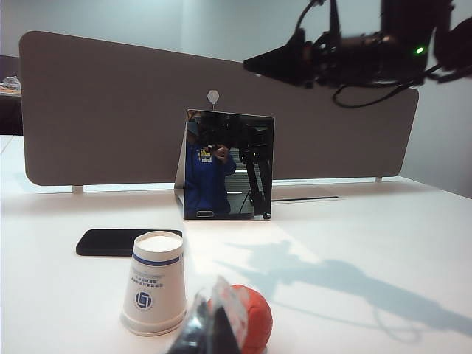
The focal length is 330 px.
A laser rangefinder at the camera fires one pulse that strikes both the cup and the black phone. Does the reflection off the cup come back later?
no
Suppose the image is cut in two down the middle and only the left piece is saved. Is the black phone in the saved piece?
yes
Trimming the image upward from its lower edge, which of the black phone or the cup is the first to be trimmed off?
the cup
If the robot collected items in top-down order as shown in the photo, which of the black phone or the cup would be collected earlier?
the black phone
